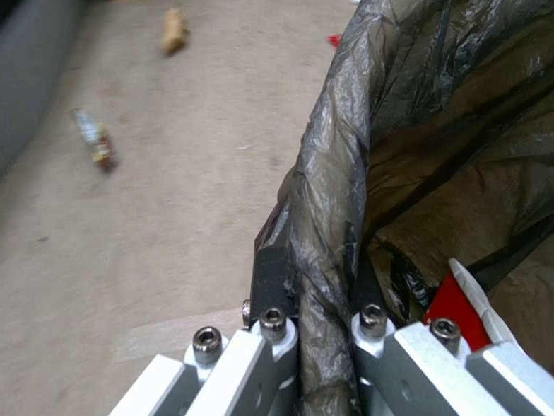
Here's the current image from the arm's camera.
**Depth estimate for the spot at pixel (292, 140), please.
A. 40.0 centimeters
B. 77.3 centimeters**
B. 77.3 centimeters

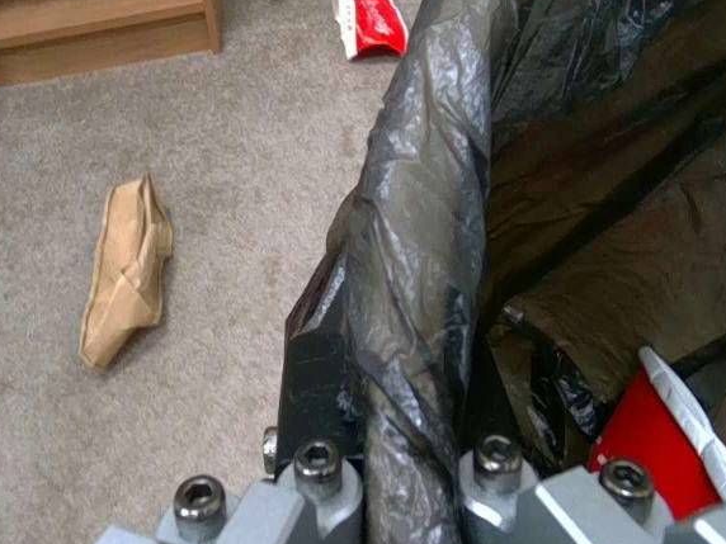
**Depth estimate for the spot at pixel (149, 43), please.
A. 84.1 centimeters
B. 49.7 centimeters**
A. 84.1 centimeters

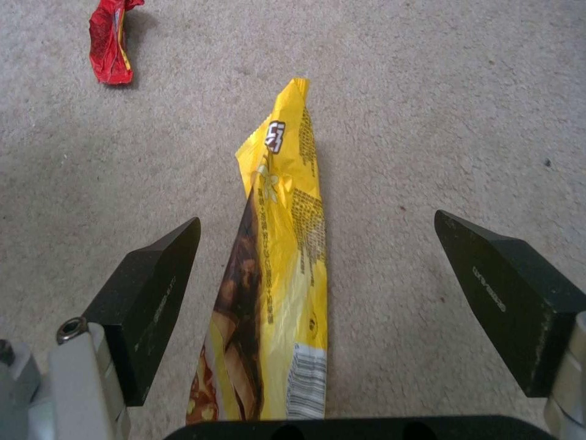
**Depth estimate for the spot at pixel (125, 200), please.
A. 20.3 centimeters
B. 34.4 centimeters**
A. 20.3 centimeters

